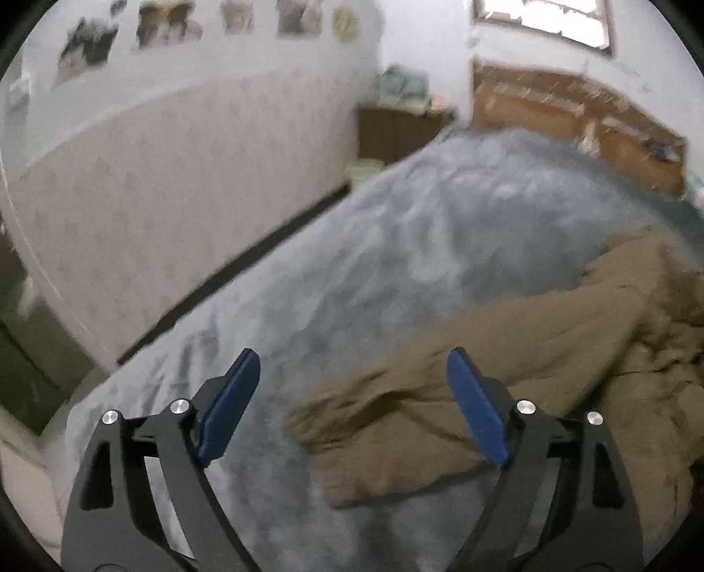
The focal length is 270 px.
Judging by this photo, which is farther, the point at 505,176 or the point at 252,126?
the point at 252,126

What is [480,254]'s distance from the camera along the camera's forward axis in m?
0.405

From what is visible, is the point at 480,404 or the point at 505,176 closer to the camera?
the point at 480,404

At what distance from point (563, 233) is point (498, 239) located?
215mm

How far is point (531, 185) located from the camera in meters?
0.671

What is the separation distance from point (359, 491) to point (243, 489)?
99 millimetres

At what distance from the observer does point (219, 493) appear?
0.163 metres

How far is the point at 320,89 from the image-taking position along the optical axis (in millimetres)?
1264

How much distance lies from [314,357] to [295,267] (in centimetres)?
16.7

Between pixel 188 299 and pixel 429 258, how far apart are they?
3.450 ft

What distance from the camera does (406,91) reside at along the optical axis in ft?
4.990

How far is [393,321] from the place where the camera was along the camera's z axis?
0.318 m

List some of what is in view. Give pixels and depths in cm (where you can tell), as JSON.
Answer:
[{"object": "bed", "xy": [396, 246], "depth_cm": 43.7}, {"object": "brown jacket", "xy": [505, 352]}]

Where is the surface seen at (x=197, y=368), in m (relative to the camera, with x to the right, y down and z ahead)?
(-0.179, 0.100, 0.266)

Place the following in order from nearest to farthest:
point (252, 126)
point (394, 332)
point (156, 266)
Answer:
1. point (394, 332)
2. point (156, 266)
3. point (252, 126)

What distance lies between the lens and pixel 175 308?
98.4 centimetres

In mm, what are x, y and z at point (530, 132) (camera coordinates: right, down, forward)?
(1060, -891, 1188)

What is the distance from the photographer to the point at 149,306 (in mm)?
858
